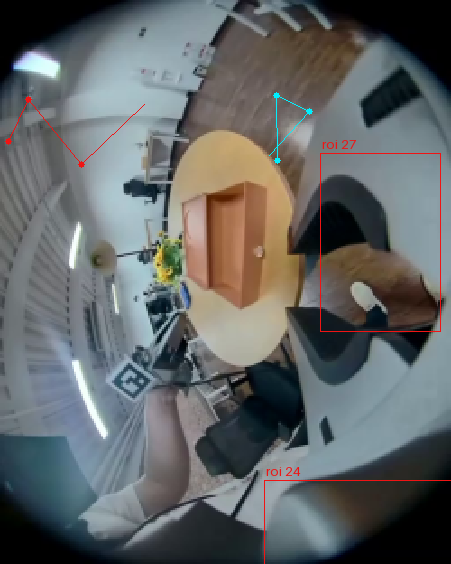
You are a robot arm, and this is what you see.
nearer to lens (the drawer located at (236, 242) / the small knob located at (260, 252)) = The small knob
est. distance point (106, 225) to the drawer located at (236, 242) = 454.4 cm
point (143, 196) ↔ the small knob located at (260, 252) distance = 386.0 cm
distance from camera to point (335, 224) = 6.4 cm
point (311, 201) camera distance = 6.0 cm
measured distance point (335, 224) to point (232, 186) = 20.1 cm
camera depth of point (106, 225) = 293.8 cm
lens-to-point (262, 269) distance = 26.0 cm
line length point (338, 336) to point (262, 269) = 20.3 cm
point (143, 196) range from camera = 273.4 cm
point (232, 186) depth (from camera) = 20.6 cm
